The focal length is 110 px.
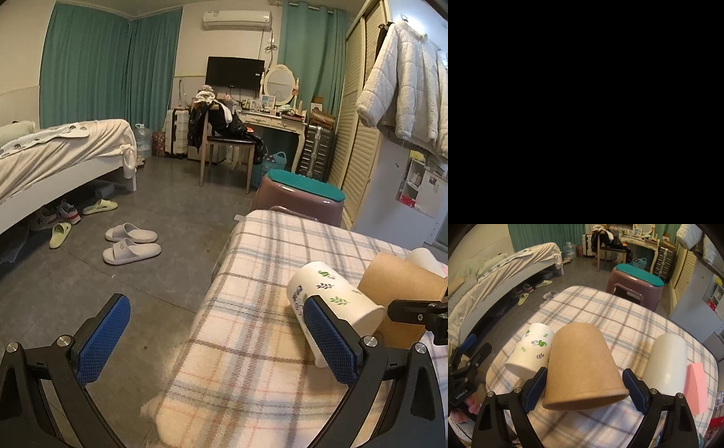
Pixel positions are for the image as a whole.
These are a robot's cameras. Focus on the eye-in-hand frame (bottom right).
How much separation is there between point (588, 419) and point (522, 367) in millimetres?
116

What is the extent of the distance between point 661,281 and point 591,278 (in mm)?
1128

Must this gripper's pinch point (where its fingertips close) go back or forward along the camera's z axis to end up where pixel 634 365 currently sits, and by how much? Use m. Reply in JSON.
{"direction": "forward", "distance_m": 0.038}

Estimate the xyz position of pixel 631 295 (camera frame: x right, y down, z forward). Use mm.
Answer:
(253, -250, 527)

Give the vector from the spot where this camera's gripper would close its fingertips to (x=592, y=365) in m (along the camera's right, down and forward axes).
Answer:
(0.004, -0.016, -0.046)

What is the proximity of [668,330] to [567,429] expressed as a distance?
0.951 ft

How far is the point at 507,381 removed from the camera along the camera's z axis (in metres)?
0.154

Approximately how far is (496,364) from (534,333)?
14.5cm

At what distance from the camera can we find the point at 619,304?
247 millimetres

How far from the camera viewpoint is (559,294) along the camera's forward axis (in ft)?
0.930

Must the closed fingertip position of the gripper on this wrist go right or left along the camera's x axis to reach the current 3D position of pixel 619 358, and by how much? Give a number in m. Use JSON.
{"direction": "right", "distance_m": 0.056}

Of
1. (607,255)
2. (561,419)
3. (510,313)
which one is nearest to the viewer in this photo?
(561,419)

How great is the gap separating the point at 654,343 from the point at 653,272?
7.047ft

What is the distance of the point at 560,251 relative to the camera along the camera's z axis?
110.2 centimetres

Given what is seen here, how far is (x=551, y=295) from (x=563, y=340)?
1.110 metres

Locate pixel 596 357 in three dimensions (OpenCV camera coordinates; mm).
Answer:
(9, 15, 92)

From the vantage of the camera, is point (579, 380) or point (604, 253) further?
point (604, 253)

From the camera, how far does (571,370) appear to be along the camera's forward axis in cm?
8.0

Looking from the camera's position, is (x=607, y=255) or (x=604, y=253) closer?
(x=604, y=253)

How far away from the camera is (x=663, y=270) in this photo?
122.1 centimetres

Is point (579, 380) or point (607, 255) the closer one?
point (579, 380)

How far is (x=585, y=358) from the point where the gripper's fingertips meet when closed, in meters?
0.045

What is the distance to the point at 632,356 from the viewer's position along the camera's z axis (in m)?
0.176

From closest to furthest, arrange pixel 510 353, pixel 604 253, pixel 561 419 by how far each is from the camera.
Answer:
1. pixel 561 419
2. pixel 510 353
3. pixel 604 253

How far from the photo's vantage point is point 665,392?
0.081 meters

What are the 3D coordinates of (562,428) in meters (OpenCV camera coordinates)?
(-0.035, 0.135, 0.116)

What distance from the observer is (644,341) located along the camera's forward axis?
0.191 metres
